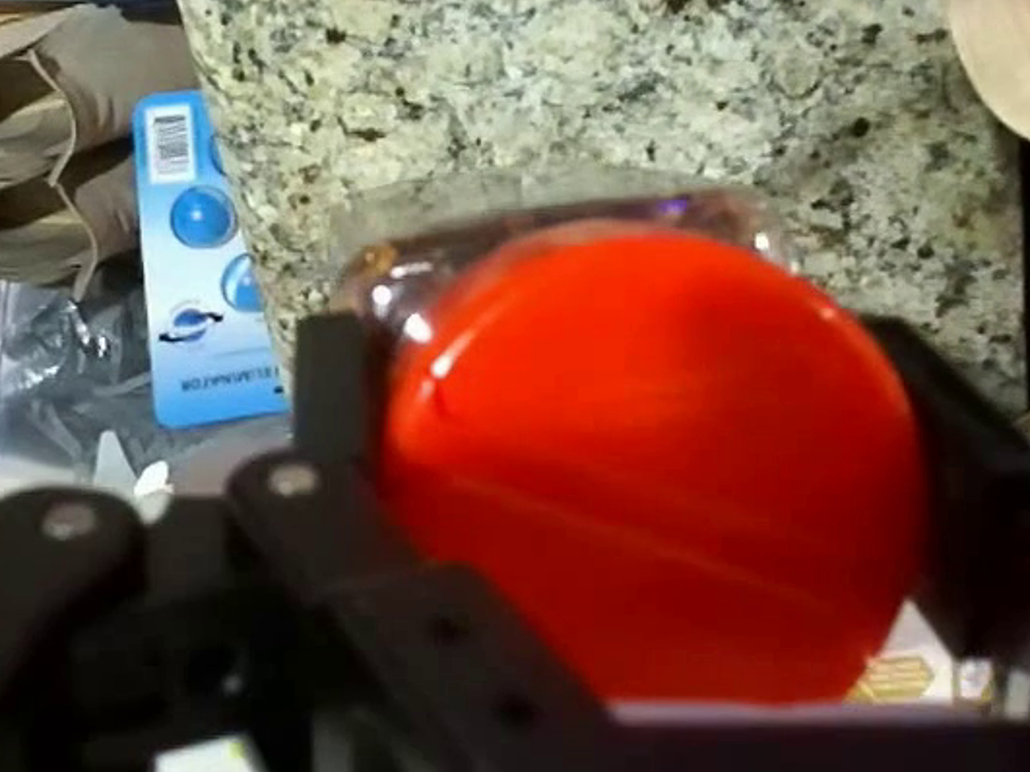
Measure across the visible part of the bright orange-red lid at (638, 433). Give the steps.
True span ≈ 5.6 cm
Edge pixels: (454, 286), (885, 632)
Apparent span = sqrt((885 - 454)^2 + (632 - 286)^2) = 553 px
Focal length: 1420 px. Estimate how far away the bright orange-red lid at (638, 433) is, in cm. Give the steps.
Depth = focal length * true span / apparent span = 1420 * 5.6 / 553 = 14.4 cm
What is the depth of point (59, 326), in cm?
90.4
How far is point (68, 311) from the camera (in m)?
0.905
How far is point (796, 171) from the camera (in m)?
0.511
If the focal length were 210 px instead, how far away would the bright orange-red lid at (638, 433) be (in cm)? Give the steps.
Depth = focal length * true span / apparent span = 210 * 5.6 / 553 = 2.1 cm
